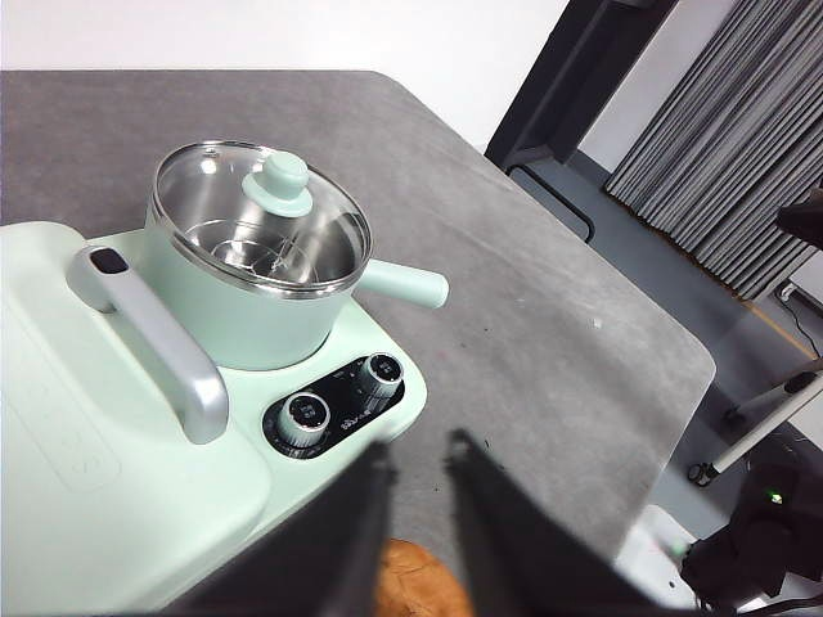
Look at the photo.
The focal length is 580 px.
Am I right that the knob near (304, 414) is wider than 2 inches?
No.
